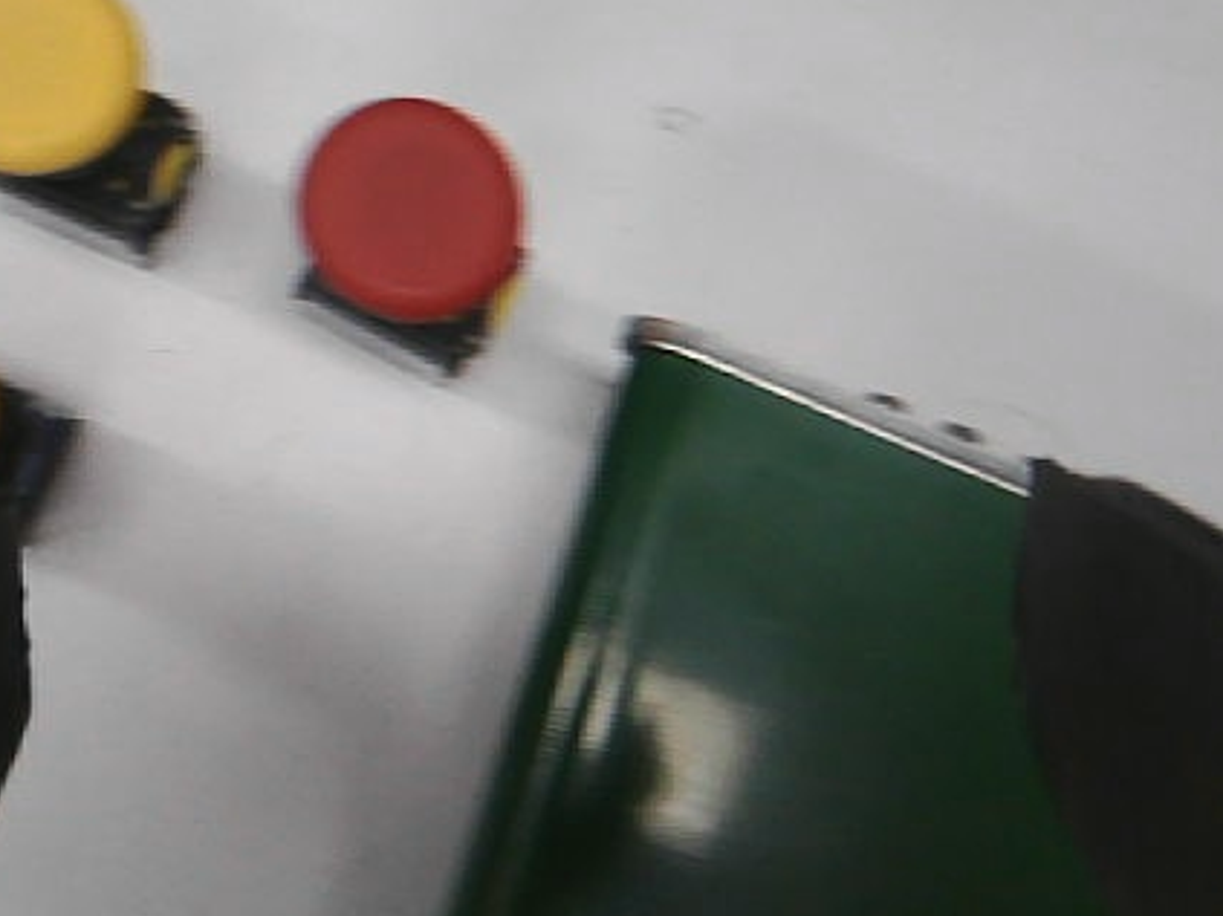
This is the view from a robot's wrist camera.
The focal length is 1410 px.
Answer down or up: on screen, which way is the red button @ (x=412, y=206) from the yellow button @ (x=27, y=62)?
down

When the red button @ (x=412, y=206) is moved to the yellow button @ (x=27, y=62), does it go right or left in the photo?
left

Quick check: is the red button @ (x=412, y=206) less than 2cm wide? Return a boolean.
false

